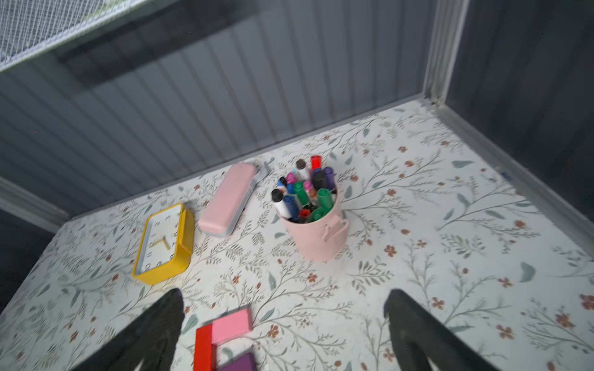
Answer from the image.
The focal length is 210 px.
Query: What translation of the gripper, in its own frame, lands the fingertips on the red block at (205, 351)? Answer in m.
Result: 0.124 left, 0.257 down and 0.107 forward
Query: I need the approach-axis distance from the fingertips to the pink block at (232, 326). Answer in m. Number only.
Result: 0.128
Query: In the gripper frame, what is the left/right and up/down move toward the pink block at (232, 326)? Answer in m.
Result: 0.087 left and 0.237 down
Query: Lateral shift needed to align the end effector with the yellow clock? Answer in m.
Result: 0.257 left
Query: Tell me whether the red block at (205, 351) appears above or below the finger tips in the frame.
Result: below
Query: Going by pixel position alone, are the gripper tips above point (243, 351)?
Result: yes
